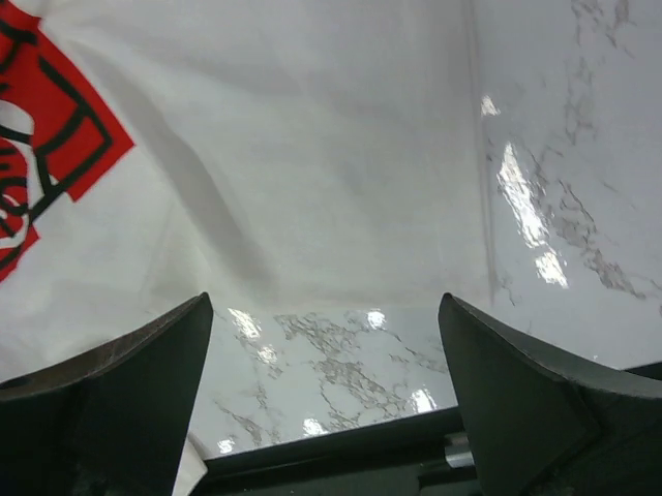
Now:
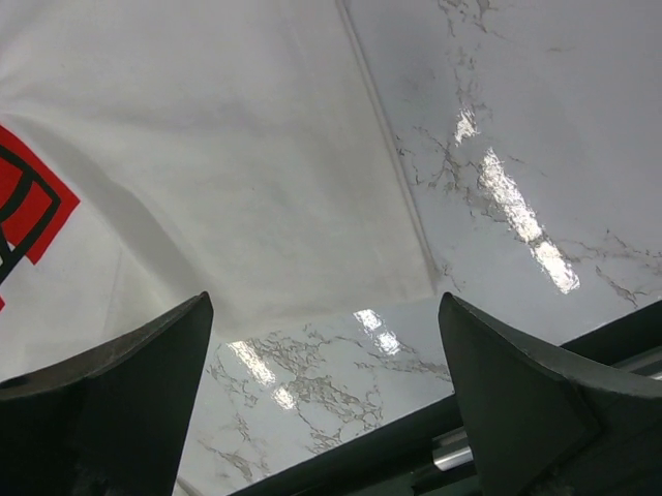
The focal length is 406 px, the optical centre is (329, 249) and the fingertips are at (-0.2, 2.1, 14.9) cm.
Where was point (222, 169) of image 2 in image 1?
[295, 141]
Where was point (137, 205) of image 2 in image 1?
[196, 160]
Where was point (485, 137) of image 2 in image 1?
[582, 158]
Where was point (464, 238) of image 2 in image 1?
[533, 255]
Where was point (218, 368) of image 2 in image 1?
[248, 336]
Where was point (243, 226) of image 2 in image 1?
[305, 203]
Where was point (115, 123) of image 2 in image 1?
[187, 71]
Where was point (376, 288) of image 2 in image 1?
[431, 288]
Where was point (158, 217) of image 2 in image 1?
[217, 178]
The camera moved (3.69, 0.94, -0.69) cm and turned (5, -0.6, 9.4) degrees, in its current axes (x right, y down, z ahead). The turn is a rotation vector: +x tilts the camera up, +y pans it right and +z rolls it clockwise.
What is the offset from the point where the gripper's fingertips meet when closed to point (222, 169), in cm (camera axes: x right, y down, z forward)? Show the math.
Same point in image 1: (295, 141)
Lens distortion: small
Corrected for the turn = (295, 141) rotated by (-5, 0.6, -9.4) degrees = (286, 185)
Shift in x = 286 − 222 = 64 px
Pixels from centre = 286 − 329 = -43 px
Depth = (focal length × move right − pixels from centre × move ahead) / shift = (406 × 3.69 − (-43) × (-0.69)) / 64 = (1498.14 − 29.67) / 64 = 1468.47 / 64 = 22.9 cm
Right of the camera = (x − centre x) × depth / focal length = (222 − 329) × 22.9 / 406 = -6.0 cm
Down from the camera = (y − centre y) × depth / focal length = (169 − 249) × 22.9 / 406 = -4.5 cm
Offset = (right, down, depth) − fingertips = (-6.0, -4.5, 22.9) − (-0.2, 2.1, 14.9) = (-5.8, -6.6, 8.0) cm
Would closing now pinch that exact spot? no
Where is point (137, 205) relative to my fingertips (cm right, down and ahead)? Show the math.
Same point in image 1: (196, 160)
Lens distortion: small
Corrected for the turn = (196, 160) rotated by (-5, 0.6, -9.4) degrees = (193, 219)
Shift in x = 193 − 137 = 56 px
Pixels from centre = 193 − 329 = -136 px
Depth = (focal length × move right − pixels from centre × move ahead) / shift = (406 × 3.69 − (-136) × (-0.69)) / 56 = (1498.14 − 93.84) / 56 = 1404.3 / 56 = 25.1 cm
Right of the camera = (x − centre x) × depth / focal length = (137 − 329) × 25.1 / 406 = -11.9 cm
Down from the camera = (y − centre y) × depth / focal length = (205 − 249) × 25.1 / 406 = -2.7 cm
Offset = (right, down, depth) − fingertips = (-11.9, -2.7, 25.1) − (-0.2, 2.1, 14.9) = (-11.7, -4.8, 10.2) cm
Would closing now pinch that exact spot? no
